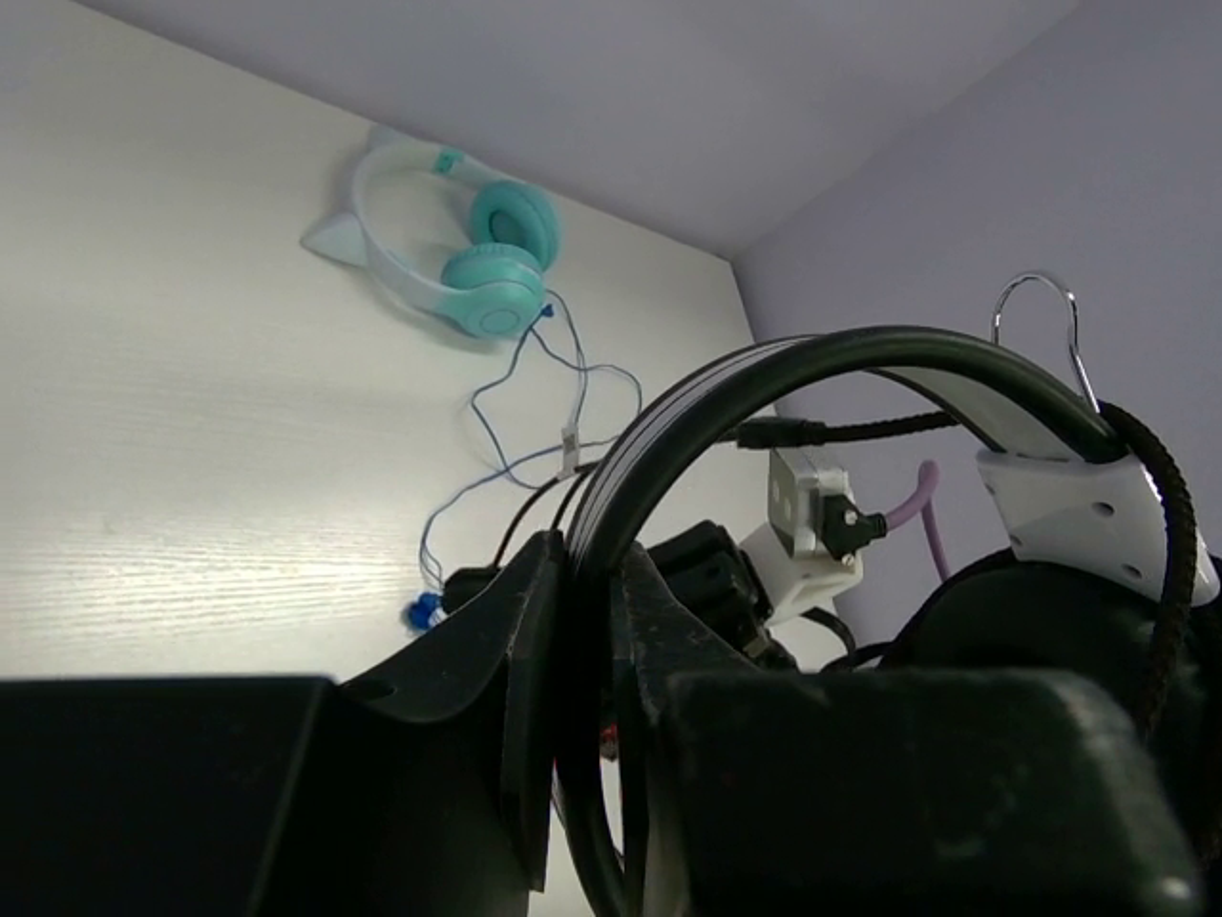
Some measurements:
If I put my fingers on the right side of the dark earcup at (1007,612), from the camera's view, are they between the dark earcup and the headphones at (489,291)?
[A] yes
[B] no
B
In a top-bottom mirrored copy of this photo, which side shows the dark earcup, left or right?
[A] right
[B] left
A
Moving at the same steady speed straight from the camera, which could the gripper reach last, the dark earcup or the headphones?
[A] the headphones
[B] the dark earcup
A
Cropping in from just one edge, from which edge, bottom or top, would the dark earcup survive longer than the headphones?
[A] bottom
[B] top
B
